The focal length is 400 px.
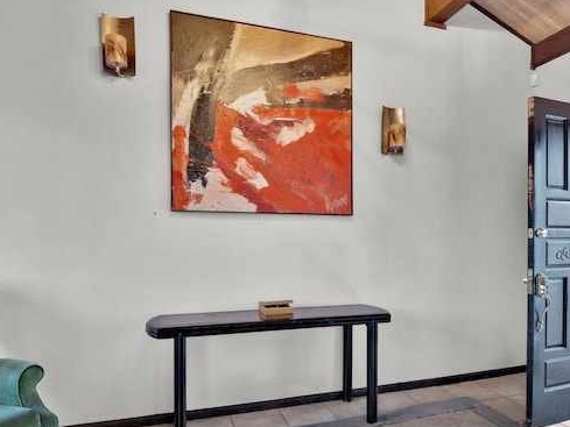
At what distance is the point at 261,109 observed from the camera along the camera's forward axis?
286 centimetres

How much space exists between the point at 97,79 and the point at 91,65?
0.09m

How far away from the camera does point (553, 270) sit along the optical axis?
8.31ft

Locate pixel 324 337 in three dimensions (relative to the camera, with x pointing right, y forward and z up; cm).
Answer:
(30, 295, -94)

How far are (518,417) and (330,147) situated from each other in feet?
7.54

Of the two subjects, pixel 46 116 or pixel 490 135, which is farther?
pixel 490 135

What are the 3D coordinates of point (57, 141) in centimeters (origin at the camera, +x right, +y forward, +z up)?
(-138, 250, 44)

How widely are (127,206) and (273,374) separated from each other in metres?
1.53

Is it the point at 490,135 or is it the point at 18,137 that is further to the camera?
the point at 490,135

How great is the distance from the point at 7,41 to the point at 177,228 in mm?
1470

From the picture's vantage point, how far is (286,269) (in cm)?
287

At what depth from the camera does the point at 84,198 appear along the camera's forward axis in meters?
2.53

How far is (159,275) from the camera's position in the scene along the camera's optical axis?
2.63 m

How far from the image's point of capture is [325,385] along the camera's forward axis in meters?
2.92

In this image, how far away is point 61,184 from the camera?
2.50m

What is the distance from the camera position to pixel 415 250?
3.21m

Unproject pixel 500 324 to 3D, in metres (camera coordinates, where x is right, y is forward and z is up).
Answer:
(1.94, 3.45, -0.99)

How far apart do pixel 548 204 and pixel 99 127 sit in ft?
9.66

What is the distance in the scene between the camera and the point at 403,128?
3.09 m

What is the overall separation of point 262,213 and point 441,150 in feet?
5.40

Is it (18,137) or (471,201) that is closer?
(18,137)
